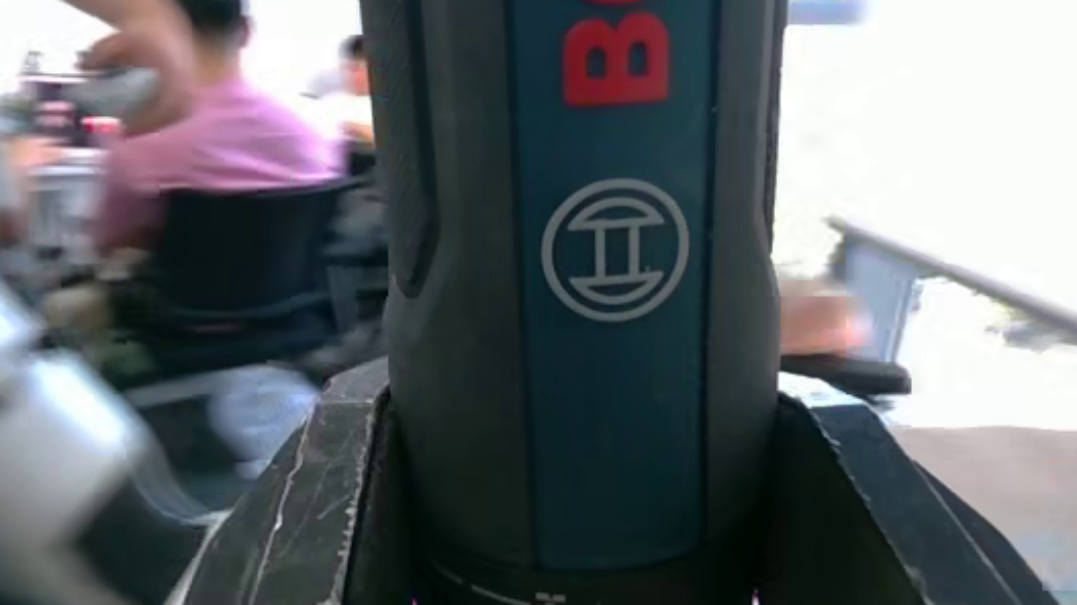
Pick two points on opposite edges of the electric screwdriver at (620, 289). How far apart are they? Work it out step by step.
True span ≈ 3.3 cm
Edges: (391, 289), (775, 289)
Span in pixels = 775 − 391 = 384 px
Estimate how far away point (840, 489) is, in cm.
6.8
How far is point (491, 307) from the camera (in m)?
0.07
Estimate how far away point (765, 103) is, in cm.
6.4
